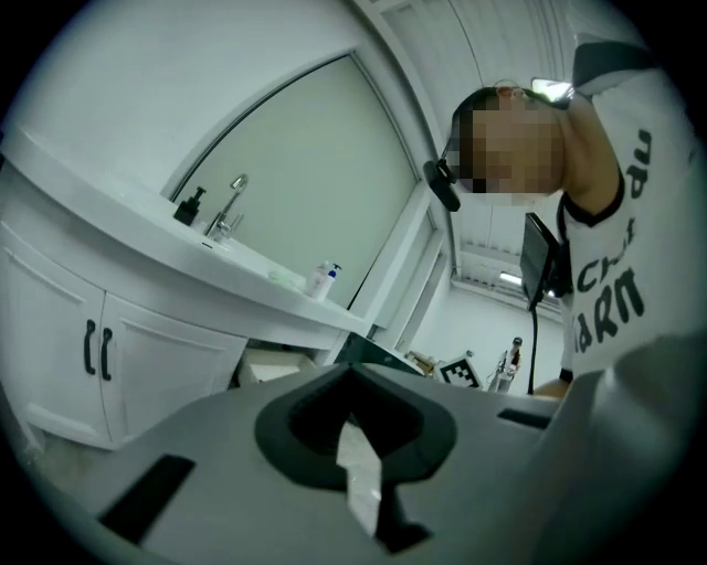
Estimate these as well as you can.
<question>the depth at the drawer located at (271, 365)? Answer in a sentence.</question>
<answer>Its depth is about 0.5 m.</answer>
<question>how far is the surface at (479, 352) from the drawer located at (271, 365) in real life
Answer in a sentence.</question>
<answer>That's roughly 4.3 m.</answer>
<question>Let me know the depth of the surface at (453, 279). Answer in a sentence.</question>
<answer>It's about 3.8 m away.</answer>
